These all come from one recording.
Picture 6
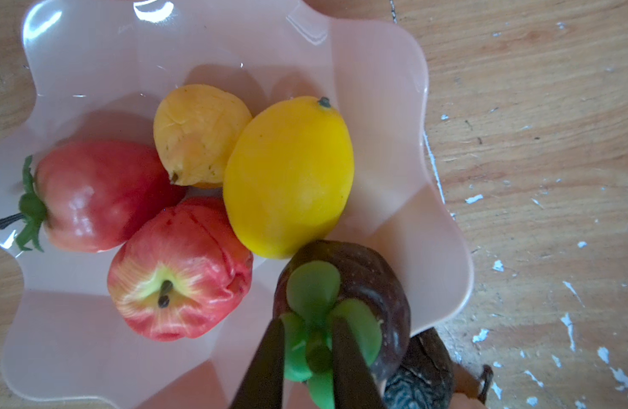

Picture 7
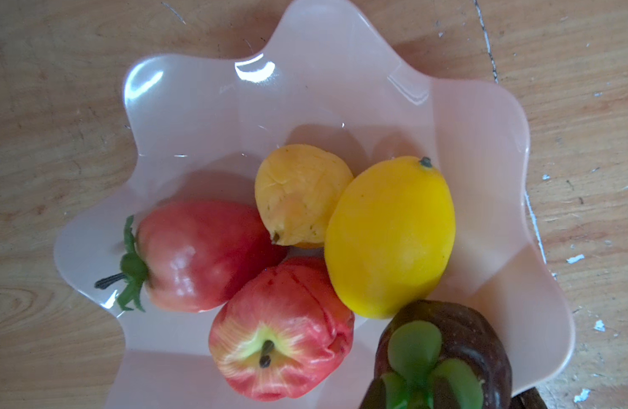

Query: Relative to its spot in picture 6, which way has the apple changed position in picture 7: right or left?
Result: Right.
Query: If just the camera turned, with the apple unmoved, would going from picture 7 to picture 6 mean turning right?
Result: Yes.
